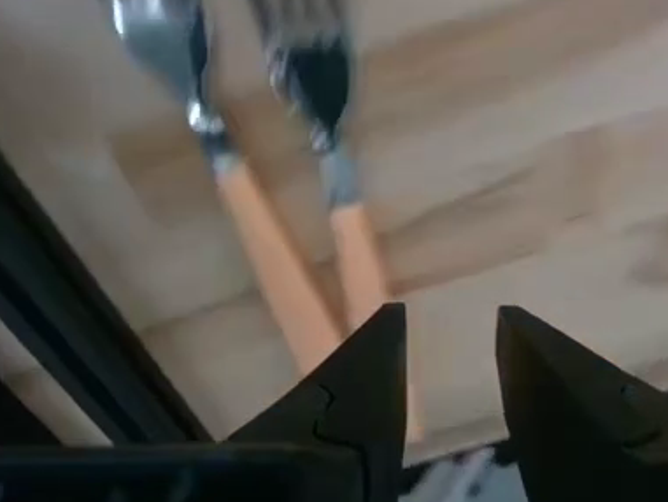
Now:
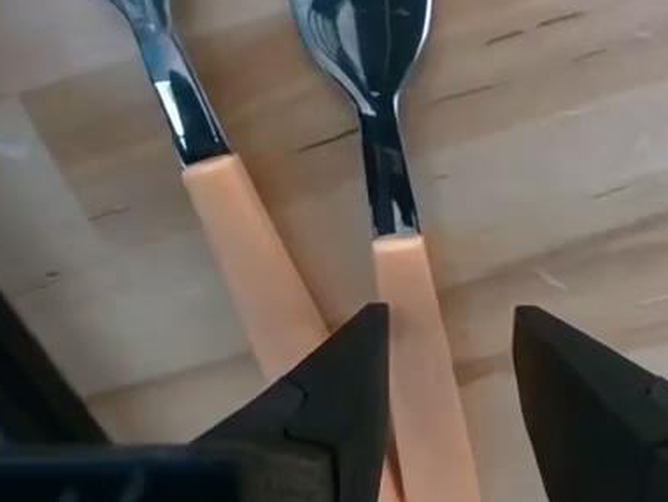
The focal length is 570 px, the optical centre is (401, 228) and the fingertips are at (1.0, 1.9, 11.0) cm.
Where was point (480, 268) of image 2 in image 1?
[397, 220]
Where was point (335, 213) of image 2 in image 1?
[306, 193]
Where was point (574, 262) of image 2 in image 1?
[452, 212]
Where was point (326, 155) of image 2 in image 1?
[298, 158]
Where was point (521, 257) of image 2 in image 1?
[420, 212]
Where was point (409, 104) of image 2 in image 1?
[348, 125]
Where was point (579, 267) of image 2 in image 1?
[456, 215]
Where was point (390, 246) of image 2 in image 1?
[342, 212]
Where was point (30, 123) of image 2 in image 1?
[110, 154]
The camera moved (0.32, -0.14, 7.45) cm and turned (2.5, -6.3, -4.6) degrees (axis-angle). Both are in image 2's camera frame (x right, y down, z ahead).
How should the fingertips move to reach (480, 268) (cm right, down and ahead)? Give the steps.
Match in image 1: (397, 220)
Lens distortion: small
With the camera's turn undone = (397, 220) rotated by (-2.5, 6.3, 4.6) degrees = (459, 247)
Disparity in x = 459 - 480 = -21 px
Pixels from centre = 459 - 401 = 58 px
Depth = (focal length * move right - pixels from centre * move ahead) / disparity = (570 * 0.32 - 58 * 7.45) / (-21) = (182.4 - 432.1) / (-21) = -249.7 / (-21) = 11.9 cm
Right of the camera = (x - centre x) * depth / focal length = (480 - 401) * 11.9 / 570 = 1.6 cm
Down from the camera = (y - centre y) * depth / focal length = (268 - 228) * 11.9 / 570 = 0.8 cm
Offset = (right, down, depth) - fingertips = (1.6, 0.8, 11.9) - (1.0, 1.9, 11.0) = (0.6, -1.1, 0.9) cm
Would closing now pinch that exact spot? maybe
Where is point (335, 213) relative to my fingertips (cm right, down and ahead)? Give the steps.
Match in image 1: (306, 193)
Lens distortion: small
With the camera's turn undone = (306, 193) rotated by (-2.5, 6.3, 4.6) degrees = (372, 213)
Disparity in x = 372 - 335 = 37 px
Pixels from centre = 372 - 401 = -29 px
Depth = (focal length * move right - pixels from centre * move ahead) / disparity = (570 * 0.32 - (-29) * 7.45) / 37 = (182.4 - (-216.05)) / 37 = 398.45 / 37 = 10.8 cm
Right of the camera = (x - centre x) * depth / focal length = (335 - 401) * 10.8 / 570 = -1.3 cm
Down from the camera = (y - centre y) * depth / focal length = (213 - 228) * 10.8 / 570 = -0.3 cm
Offset = (right, down, depth) - fingertips = (-1.3, -0.3, 10.8) - (1.0, 1.9, 11.0) = (-2.3, -2.2, -0.2) cm
Would closing now pinch that exact spot? no
